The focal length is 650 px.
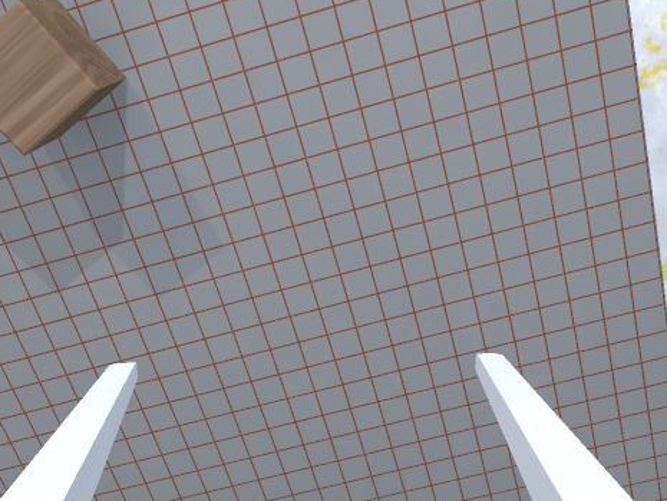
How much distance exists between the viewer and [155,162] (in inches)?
10.98

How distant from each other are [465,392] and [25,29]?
0.821ft

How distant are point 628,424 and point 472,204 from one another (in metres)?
0.145

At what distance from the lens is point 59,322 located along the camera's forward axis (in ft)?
0.999

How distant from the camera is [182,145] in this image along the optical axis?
27.7cm

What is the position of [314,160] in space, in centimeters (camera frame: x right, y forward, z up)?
(-0.8, 28.1, 3.9)

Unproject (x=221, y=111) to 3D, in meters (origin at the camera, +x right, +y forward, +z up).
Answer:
(-0.048, 0.272, 0.059)

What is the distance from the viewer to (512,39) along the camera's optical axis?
0.266m

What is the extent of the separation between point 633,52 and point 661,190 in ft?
2.493

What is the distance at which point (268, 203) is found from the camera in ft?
0.942

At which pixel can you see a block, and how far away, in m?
(35, 73), 0.226 m

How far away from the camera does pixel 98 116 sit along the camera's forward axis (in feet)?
0.888

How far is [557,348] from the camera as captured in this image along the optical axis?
318mm

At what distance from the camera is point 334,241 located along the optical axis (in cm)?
29.5

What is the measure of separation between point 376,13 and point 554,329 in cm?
16.9
